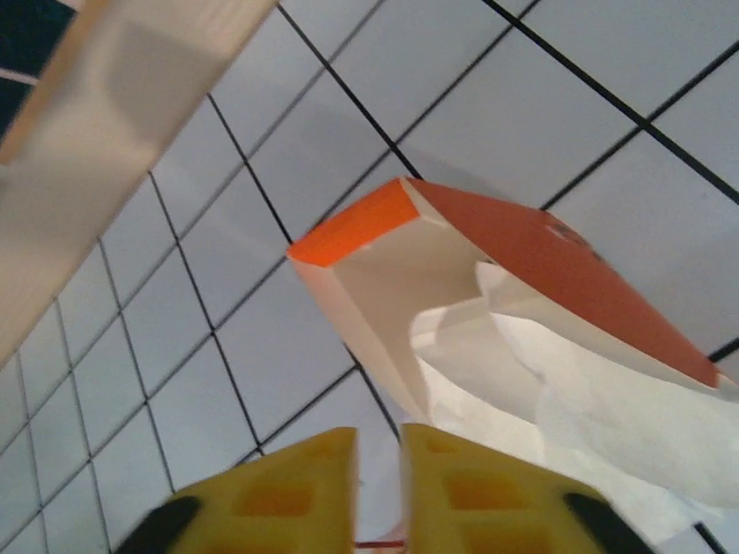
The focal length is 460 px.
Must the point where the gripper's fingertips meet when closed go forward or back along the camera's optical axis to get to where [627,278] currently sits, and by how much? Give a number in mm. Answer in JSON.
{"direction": "forward", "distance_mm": 117}

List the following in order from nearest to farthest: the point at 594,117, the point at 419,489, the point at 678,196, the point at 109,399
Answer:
the point at 419,489 < the point at 678,196 < the point at 594,117 < the point at 109,399

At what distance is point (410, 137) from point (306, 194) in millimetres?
87

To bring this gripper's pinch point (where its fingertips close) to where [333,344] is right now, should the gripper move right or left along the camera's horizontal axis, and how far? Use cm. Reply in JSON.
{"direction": "left", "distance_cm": 2.5}

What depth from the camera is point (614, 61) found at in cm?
23.0

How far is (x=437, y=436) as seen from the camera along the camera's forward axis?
0.268ft

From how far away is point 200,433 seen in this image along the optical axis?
35.0 centimetres

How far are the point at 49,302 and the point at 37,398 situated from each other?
107mm

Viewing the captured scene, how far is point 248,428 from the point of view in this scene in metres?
0.323

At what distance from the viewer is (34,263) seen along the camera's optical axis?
47.2cm

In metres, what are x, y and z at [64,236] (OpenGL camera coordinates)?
(-0.313, 0.047, -0.464)

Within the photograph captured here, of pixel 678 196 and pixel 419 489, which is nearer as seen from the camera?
pixel 419 489

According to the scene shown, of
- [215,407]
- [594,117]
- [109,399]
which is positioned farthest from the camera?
[109,399]

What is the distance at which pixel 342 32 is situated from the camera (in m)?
0.339

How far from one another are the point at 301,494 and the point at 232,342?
291 mm

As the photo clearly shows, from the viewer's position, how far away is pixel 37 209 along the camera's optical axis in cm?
42.9

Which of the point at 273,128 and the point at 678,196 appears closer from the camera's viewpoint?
the point at 678,196

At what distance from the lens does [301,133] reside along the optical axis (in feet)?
1.127

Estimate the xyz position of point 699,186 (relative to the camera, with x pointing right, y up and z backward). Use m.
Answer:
(0.148, 0.043, -0.202)

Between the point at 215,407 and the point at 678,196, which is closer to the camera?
the point at 678,196

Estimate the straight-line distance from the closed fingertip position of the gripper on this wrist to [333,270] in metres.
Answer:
0.071

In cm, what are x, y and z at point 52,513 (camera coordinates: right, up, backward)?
(-31.1, -22.7, -44.4)

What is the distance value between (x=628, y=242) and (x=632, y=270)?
1.3 centimetres

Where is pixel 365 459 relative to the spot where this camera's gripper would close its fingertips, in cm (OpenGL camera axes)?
(-0.4, -7.1, -17.6)

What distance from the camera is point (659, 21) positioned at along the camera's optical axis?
0.222 meters

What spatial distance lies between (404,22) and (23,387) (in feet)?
1.834

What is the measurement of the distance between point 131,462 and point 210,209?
229 mm
